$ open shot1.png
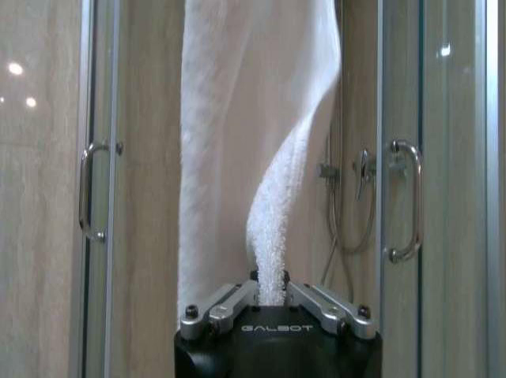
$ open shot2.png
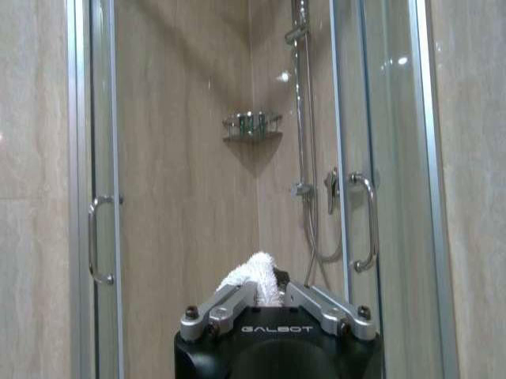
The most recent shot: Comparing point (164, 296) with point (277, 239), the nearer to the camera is point (164, 296).
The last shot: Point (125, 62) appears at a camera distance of 104.9 cm.
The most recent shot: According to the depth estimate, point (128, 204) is 101.0 cm from the camera.
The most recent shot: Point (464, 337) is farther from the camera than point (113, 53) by 12.1 cm.
